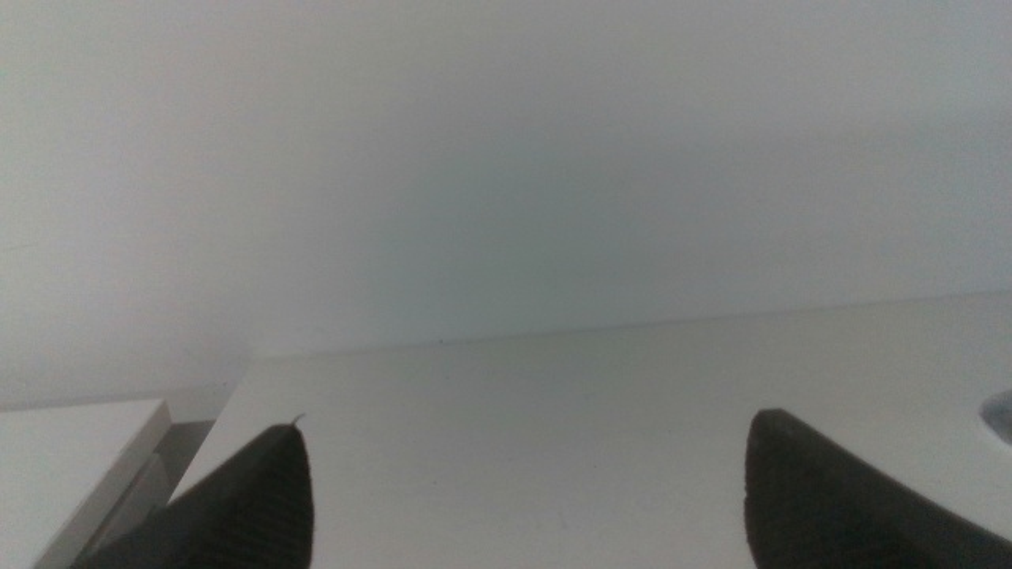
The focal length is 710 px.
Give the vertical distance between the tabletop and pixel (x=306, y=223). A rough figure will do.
approx. 0.13 m
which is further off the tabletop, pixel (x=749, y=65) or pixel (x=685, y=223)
pixel (x=749, y=65)
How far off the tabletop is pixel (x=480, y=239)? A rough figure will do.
approx. 0.10 m
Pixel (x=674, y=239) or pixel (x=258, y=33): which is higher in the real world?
pixel (x=258, y=33)
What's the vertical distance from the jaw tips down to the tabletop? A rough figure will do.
approx. 0.21 m
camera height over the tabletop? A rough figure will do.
approx. 0.28 m
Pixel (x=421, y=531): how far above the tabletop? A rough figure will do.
approx. 0.00 m
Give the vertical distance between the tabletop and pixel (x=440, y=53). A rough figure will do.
approx. 0.26 m
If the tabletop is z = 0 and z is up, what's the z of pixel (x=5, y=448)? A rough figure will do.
approx. 0.00 m
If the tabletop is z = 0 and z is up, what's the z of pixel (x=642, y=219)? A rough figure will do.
approx. 0.10 m
